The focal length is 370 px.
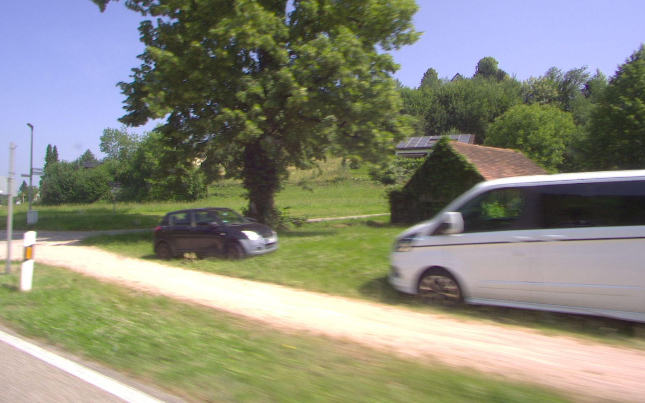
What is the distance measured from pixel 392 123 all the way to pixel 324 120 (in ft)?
8.37

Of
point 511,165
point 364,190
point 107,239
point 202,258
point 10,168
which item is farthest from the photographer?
point 364,190

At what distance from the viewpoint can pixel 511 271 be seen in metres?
5.22

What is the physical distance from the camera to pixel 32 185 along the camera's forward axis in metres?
22.7

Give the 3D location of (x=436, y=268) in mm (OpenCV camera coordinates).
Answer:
(1836, 1037, 6106)

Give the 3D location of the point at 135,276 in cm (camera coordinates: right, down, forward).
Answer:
(-402, 155, 791)

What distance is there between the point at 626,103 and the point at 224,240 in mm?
35186

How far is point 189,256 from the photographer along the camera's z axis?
9753 mm

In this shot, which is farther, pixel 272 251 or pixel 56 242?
pixel 56 242

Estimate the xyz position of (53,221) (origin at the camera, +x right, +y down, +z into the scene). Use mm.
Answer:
(-16732, 1175, 22680)

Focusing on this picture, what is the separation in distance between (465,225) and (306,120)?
10678 millimetres

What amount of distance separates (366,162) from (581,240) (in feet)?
29.0

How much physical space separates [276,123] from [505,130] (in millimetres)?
44996

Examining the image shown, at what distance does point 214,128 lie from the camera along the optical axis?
14141 millimetres

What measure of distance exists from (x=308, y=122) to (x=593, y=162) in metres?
29.2

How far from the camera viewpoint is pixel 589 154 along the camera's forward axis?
3383 centimetres

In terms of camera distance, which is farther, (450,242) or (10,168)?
(10,168)

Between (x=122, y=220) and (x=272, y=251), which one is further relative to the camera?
(x=122, y=220)

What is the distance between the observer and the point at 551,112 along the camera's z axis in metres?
52.0

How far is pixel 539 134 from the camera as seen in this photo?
166ft

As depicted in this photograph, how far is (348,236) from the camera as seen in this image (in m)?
12.9

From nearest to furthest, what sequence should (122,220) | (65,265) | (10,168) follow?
1. (10,168)
2. (65,265)
3. (122,220)

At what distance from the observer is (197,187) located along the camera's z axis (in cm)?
6838
